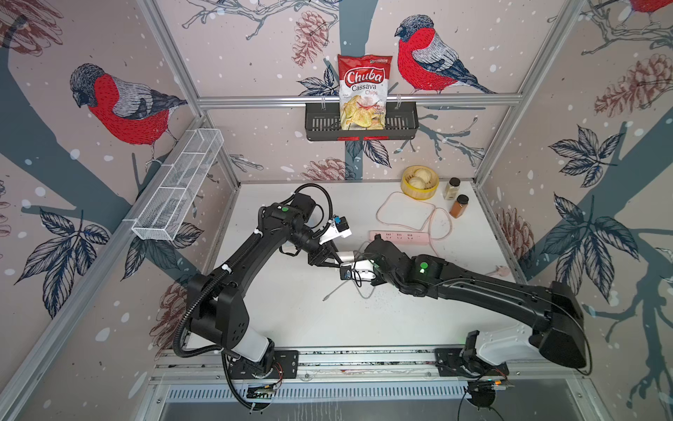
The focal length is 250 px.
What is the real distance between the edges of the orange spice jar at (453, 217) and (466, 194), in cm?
11.3
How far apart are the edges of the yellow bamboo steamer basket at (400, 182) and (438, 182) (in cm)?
17.9
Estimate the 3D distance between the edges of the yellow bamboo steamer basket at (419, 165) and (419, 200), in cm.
18.0
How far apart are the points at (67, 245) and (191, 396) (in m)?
0.506
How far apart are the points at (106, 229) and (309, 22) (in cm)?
79.5
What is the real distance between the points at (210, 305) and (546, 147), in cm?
106.6
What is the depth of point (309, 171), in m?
1.243
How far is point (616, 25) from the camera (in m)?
0.632
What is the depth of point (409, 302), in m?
0.869
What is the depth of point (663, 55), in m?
0.542
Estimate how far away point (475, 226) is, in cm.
106.9
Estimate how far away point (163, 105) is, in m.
0.813
